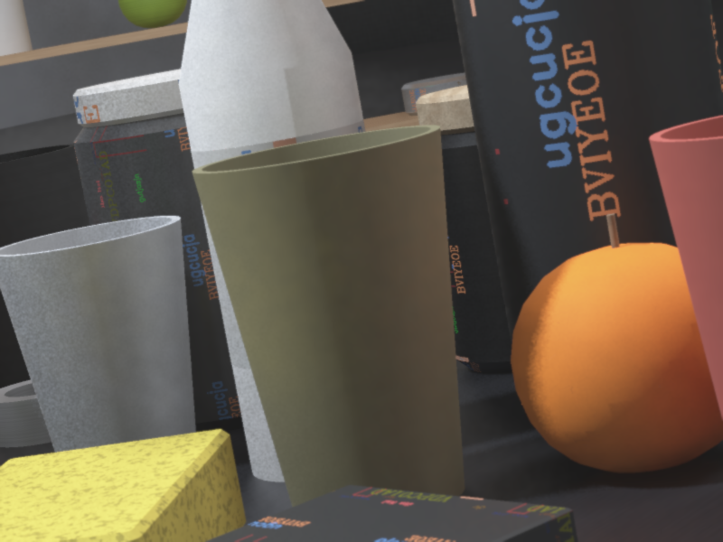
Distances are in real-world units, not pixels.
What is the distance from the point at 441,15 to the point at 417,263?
4.26 meters

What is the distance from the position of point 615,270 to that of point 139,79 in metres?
0.26

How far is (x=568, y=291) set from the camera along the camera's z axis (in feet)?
1.96

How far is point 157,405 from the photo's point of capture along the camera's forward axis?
28.21 inches

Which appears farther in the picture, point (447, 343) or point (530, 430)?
point (530, 430)

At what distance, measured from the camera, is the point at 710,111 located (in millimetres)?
683

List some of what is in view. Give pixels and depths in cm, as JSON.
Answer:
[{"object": "cup", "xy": [345, 306], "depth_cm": 59.5}]

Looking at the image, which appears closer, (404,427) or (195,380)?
(404,427)

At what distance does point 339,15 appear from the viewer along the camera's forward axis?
5009 millimetres

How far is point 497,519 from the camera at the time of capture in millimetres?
494

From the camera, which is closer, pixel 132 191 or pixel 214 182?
pixel 214 182

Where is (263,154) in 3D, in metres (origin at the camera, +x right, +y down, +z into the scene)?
(-0.032, -0.038, 0.654)

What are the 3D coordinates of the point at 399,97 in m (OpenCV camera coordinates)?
(0.053, -0.244, 2.835)

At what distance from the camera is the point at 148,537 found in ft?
1.68

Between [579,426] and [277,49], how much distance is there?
16.5 centimetres

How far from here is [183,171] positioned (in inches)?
30.18

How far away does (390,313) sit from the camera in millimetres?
599

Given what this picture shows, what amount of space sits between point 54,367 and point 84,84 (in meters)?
3.84
